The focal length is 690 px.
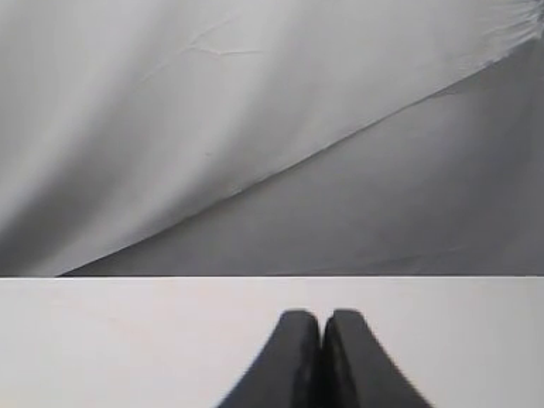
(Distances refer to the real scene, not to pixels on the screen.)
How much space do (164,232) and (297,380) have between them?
1.070m

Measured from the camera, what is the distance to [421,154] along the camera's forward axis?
3.263 feet

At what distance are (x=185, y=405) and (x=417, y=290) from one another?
0.893 feet

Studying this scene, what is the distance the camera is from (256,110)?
1025 millimetres

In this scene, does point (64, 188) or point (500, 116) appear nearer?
point (500, 116)

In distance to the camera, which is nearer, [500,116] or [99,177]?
[500,116]

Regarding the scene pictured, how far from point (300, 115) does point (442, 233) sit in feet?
0.914

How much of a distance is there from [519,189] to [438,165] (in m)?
0.119

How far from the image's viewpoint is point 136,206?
1.137 m

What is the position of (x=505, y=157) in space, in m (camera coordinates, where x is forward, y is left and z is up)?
(0.969, -0.329, 0.066)

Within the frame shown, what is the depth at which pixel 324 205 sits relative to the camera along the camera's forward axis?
106.1 centimetres

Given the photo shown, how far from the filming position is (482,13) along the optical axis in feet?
2.949

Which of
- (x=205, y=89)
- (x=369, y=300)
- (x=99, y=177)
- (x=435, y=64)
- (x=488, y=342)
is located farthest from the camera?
(x=99, y=177)

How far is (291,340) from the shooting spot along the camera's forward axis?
10.3 cm

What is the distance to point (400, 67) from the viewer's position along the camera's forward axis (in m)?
0.952

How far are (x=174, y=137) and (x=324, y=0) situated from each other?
309 mm

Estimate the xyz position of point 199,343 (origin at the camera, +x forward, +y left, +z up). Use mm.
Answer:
(697, 71, -139)

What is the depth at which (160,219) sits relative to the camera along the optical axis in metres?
1.128

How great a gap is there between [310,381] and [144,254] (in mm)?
1100

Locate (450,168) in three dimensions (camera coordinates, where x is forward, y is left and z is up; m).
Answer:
(0.994, -0.257, 0.051)

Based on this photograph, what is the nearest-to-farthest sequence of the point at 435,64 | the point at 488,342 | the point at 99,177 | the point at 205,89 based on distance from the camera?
1. the point at 488,342
2. the point at 435,64
3. the point at 205,89
4. the point at 99,177

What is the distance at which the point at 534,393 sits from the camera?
21.97 inches
